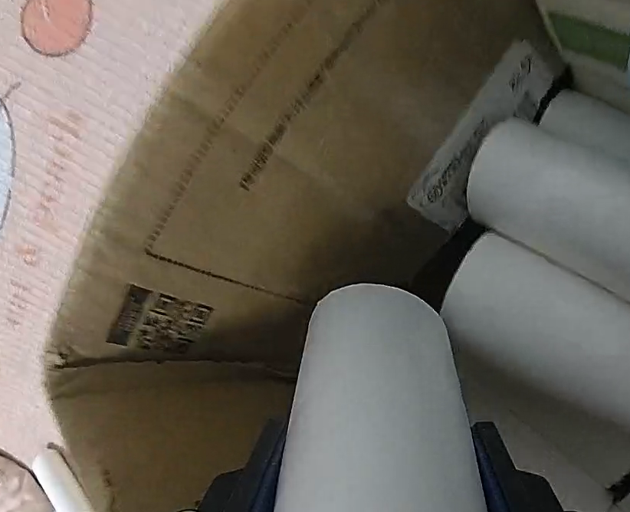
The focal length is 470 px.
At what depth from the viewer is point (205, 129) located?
11.6cm

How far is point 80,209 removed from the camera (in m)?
0.384

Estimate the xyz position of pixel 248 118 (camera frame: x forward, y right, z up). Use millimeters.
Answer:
(120, -18, 36)

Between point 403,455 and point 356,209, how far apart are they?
0.292ft

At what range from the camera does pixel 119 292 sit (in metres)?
0.125

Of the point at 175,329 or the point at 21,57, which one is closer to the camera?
the point at 175,329

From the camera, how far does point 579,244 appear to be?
13.1 centimetres

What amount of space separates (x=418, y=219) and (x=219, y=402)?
0.315ft

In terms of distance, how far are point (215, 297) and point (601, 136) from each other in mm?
156

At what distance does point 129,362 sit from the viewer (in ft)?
0.445

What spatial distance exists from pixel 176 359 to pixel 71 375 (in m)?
0.037

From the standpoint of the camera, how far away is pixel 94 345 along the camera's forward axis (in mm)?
127

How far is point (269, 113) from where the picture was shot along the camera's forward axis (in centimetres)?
12.2

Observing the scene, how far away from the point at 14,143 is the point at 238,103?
0.339 m

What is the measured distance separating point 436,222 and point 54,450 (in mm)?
527

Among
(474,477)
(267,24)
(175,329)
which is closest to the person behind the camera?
(474,477)

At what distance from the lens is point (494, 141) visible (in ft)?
0.499

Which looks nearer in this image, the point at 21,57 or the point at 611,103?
the point at 611,103

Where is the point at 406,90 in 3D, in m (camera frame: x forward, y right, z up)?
(0.139, 0.027, 0.052)

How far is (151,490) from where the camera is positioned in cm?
10.1

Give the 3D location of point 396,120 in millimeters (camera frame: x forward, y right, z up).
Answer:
(144, 25, 43)

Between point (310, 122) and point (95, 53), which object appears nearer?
point (310, 122)

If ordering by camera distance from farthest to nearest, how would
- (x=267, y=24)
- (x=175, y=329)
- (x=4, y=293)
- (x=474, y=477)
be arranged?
(x=4, y=293) > (x=175, y=329) > (x=267, y=24) > (x=474, y=477)
